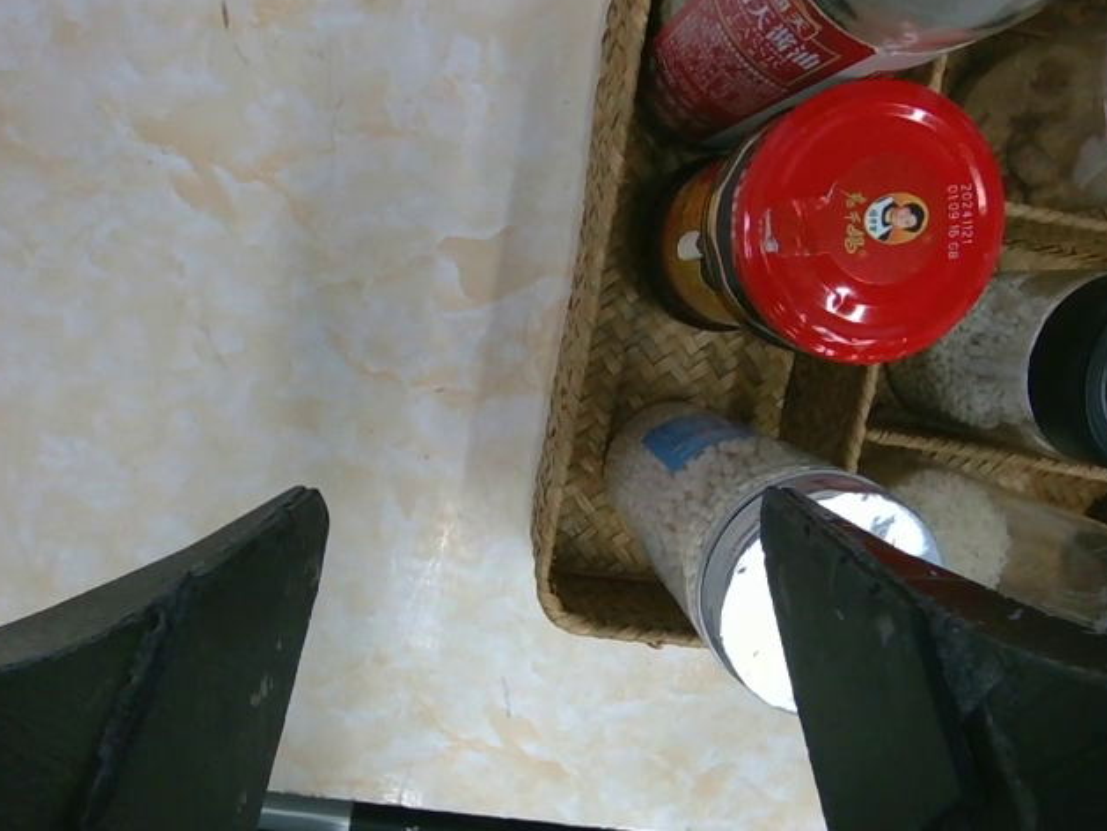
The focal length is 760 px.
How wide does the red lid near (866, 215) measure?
6.5 centimetres

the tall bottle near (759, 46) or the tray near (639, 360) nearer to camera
the tall bottle

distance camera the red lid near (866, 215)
17.7 centimetres

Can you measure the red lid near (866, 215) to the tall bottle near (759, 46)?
4.8 centimetres

